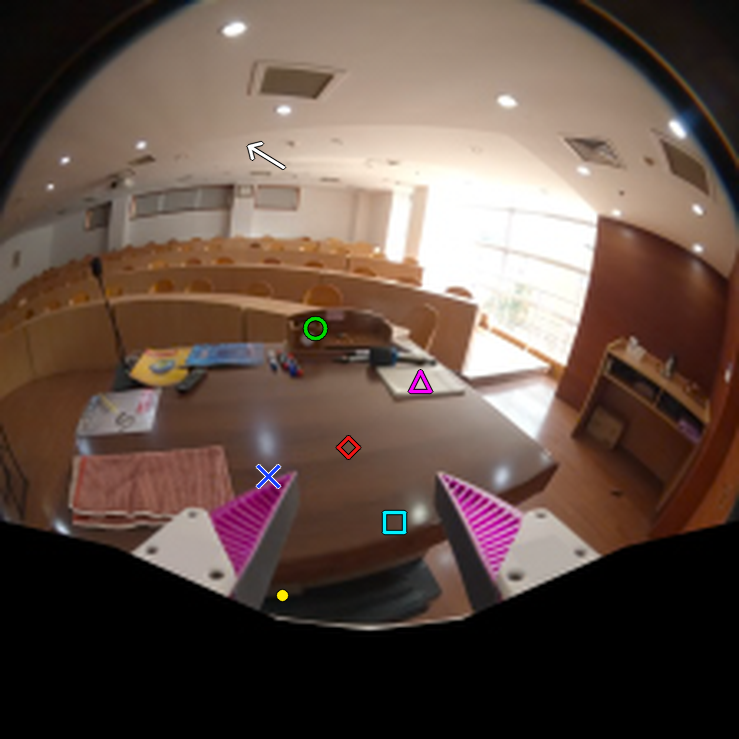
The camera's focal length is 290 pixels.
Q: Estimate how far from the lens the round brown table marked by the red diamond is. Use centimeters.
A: 62.5
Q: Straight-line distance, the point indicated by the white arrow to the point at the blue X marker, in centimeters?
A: 387.8
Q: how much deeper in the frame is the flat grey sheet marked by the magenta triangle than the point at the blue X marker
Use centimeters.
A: 44.4
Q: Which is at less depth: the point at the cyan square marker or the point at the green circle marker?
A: point at the cyan square marker
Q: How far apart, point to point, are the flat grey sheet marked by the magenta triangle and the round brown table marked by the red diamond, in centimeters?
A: 41.3
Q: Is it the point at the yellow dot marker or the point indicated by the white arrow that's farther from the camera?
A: point indicated by the white arrow
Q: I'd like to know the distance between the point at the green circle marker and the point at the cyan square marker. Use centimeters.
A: 75.0
